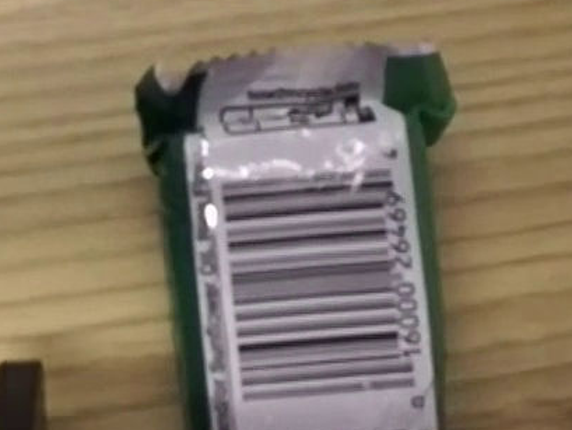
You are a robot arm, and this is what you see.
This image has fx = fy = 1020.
Input: Is pixel (508, 254) nearer to the camera than pixel (41, 362), or the other way round?
Output: pixel (41, 362)
Input: what is distance of pixel (144, 149) to the camera
Output: roughly 6.2 inches
Input: distance from camera to pixel (491, 210)?
Output: roughly 7.1 inches
Input: From where this photo was taken, how far away is pixel (32, 207)?
Output: roughly 6.6 inches
Input: which one closer to camera, pixel (561, 404) or pixel (392, 200)?
Output: pixel (392, 200)
Input: How distant is pixel (144, 149) from pixel (561, 404)?
Output: roughly 3.2 inches
